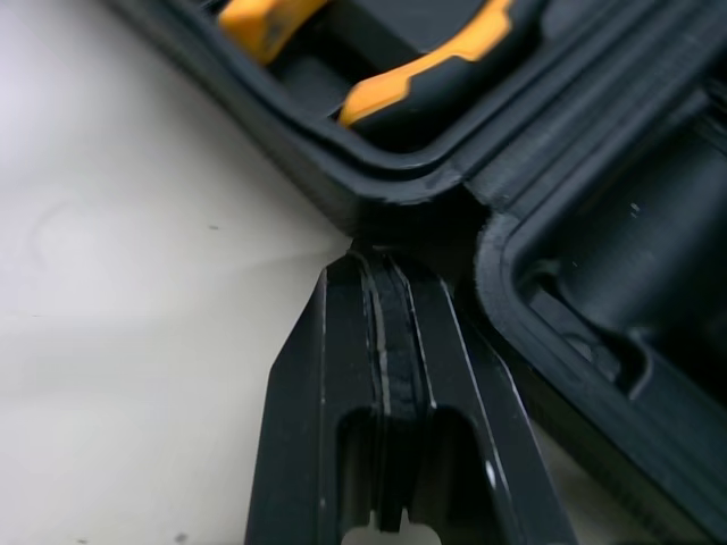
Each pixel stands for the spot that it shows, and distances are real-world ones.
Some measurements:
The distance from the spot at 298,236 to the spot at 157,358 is 3.8 centimetres.
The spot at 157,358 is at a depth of 8.8 centimetres.
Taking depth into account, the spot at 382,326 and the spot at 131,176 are 7.3 centimetres apart.
